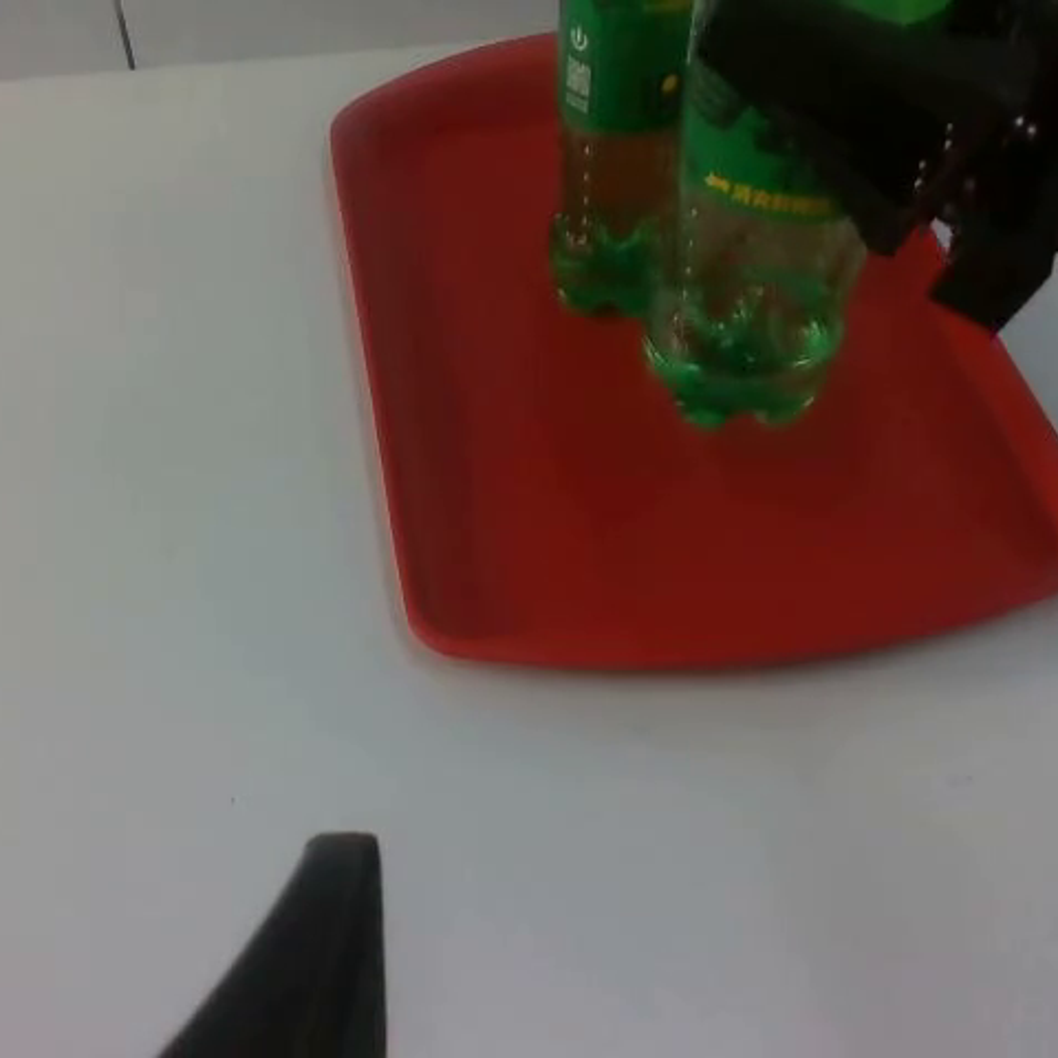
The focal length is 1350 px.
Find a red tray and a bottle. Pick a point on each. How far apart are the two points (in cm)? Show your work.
Red tray: pixel (576, 530), depth ≈ 50.9 cm
Bottle: pixel (763, 258), depth ≈ 40.8 cm
Difference across the image ≈ 9.1 cm
Depth difference = 50.9 − 40.8 = 10.1 cm
Total distance = √(difference across the image² + depth difference²) = √(9.1² + 10.1²) = 13.6 cm
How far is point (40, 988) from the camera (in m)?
0.405
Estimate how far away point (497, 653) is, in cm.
45.8
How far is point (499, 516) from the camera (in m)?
0.515
